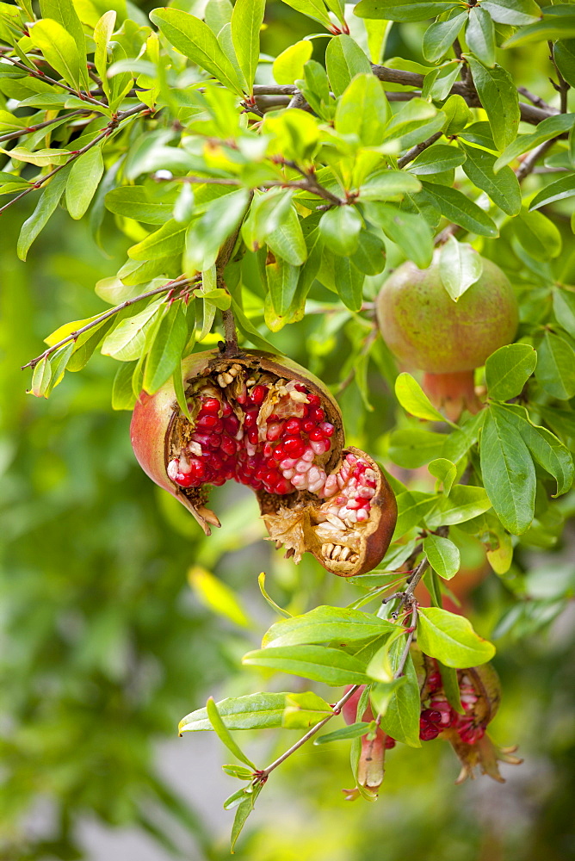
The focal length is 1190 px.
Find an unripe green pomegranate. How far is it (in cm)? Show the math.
Pixel: (446, 329)
Edge pixels: (410, 262), (480, 405)
Size in pixels = √((480 − 410)² + (405 − 262)²) = 159 px
Real size ≈ 7.9 cm
Depth = focal length × real size / size in pixels = 1190 × 7.9 / 159 = 59.1 cm
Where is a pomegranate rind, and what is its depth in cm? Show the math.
Pixel: (172, 432)
Edge pixels: (141, 393), (389, 535)
Size in pixels = √((389 − 141)² + (535 − 393)²) = 286 px
Real size ≈ 12.6 cm
Depth = focal length × real size / size in pixels = 1190 × 12.6 / 286 = 52.4 cm
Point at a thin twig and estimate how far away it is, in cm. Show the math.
Pixel: (111, 313)
Edge pixels: (21, 367), (199, 275)
Size in pixels = √((199 − 21)² + (367 − 275)²) = 200 px
Real size ≈ 8.5 cm
Depth = focal length × real size / size in pixels = 1190 × 8.5 / 200 = 50.6 cm
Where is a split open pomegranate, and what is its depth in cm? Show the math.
Pixel: (268, 456)
Edge pixels: (162, 389), (392, 534)
Size in pixels = √((392 − 162)² + (534 − 389)²) = 272 px
Real size ≈ 12.1 cm
Depth = focal length × real size / size in pixels = 1190 × 12.1 / 272 = 52.9 cm
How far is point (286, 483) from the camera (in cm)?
54.7
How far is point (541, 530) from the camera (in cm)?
60.6
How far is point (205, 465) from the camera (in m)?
0.537
